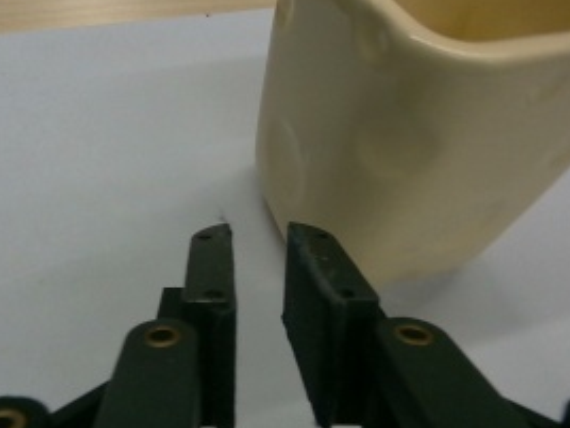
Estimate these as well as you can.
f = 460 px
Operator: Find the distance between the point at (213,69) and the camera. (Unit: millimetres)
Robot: 261 mm.
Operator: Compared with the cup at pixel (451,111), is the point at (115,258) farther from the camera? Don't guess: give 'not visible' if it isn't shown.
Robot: Yes.
